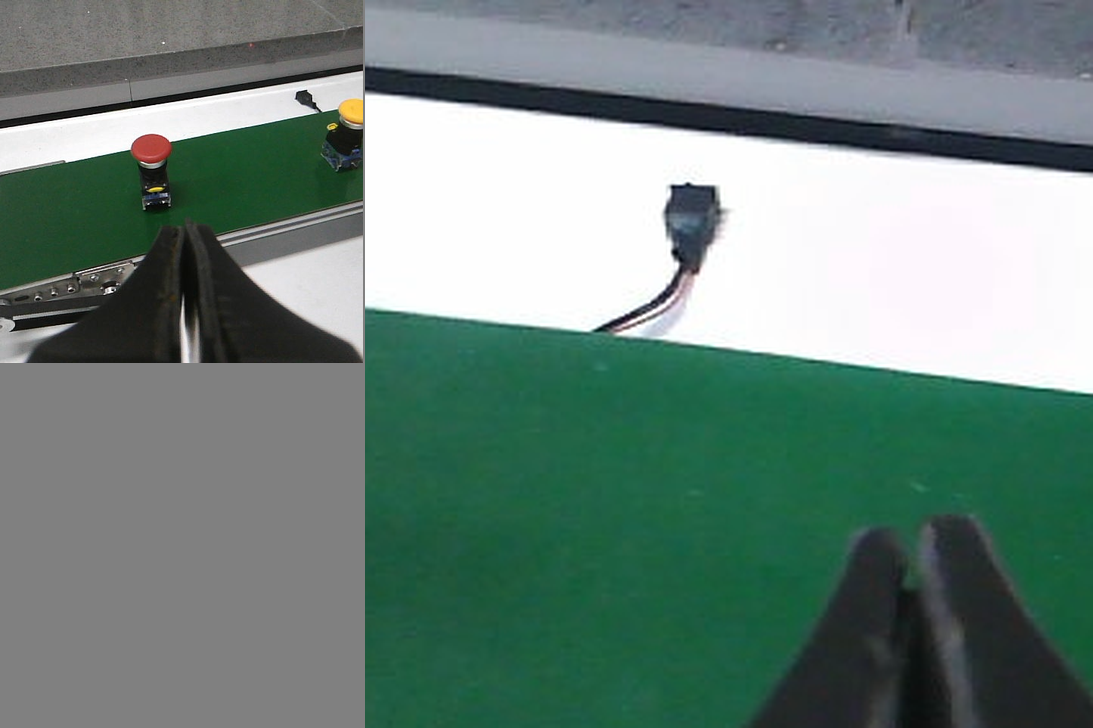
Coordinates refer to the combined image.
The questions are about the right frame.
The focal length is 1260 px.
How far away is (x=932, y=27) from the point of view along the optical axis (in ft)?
1.556

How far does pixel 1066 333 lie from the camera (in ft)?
1.527

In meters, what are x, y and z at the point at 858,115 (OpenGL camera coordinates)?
(0.055, 0.108, -0.543)

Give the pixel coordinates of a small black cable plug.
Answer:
(685, 230)

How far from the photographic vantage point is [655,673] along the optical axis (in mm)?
330

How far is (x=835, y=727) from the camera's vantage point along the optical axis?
0.082 m

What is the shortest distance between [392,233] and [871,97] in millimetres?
205

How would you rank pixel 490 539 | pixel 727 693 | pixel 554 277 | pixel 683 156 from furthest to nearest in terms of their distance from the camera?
pixel 683 156 > pixel 554 277 > pixel 490 539 > pixel 727 693

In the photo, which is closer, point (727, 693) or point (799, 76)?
point (727, 693)

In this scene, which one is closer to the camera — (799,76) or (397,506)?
(397,506)

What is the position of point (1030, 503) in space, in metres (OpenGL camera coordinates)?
(0.082, -0.038, -0.343)

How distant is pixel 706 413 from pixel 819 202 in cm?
17.6

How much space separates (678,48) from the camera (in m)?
0.540

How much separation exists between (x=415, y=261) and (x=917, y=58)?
21.7cm

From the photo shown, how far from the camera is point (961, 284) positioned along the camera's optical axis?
1.598 feet

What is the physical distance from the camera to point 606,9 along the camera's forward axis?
0.513 metres

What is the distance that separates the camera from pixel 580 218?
1.760 feet

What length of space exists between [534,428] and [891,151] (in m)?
0.233
